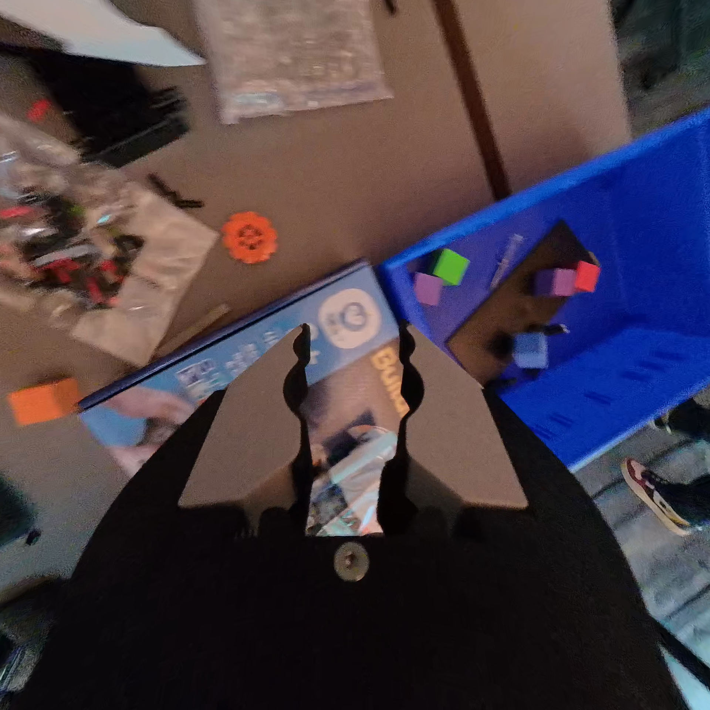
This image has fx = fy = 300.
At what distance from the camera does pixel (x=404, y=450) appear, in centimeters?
7.3 centimeters.

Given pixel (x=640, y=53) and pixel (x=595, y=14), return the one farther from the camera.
Pixel (x=640, y=53).

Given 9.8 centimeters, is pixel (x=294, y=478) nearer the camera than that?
Yes.

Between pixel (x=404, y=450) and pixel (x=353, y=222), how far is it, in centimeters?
24.3 centimeters.

